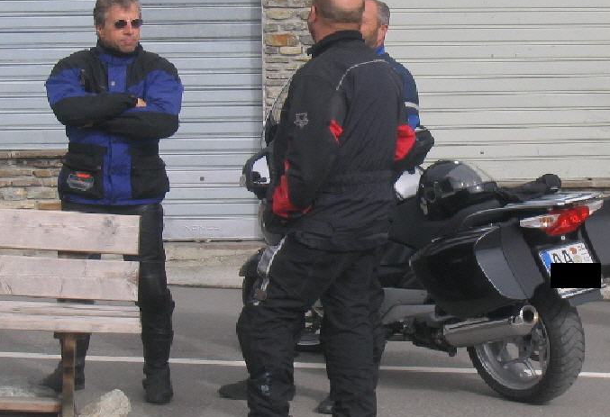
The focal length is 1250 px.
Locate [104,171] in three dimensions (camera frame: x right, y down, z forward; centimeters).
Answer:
(-91, -17, 571)

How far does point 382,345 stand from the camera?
5.65 meters

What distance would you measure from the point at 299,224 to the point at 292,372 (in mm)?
568

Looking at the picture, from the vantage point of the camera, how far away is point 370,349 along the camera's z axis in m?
4.88

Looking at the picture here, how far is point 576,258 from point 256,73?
503 centimetres

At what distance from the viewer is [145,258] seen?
5793 mm

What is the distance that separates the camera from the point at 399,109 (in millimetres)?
4931

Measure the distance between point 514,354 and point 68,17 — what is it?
17.9ft

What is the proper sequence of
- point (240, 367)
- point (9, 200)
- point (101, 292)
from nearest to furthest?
1. point (101, 292)
2. point (240, 367)
3. point (9, 200)

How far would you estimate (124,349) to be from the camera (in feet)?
23.4

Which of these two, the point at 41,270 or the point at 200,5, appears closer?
the point at 41,270

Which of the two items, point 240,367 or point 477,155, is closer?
point 240,367

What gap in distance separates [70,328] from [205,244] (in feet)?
17.1

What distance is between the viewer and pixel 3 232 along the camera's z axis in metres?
5.63

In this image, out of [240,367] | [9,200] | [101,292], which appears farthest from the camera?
[9,200]

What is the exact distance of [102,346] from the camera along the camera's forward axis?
717 cm

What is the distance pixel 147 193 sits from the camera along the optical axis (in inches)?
228

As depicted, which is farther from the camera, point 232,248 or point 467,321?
point 232,248

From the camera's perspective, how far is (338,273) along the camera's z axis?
4822 millimetres

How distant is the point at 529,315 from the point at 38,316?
7.14 ft

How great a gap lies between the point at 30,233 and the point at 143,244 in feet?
1.71

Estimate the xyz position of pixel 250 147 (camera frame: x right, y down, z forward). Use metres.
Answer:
(-0.44, -0.50, 10.26)

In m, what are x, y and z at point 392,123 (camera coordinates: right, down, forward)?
(0.33, -0.32, 4.78)
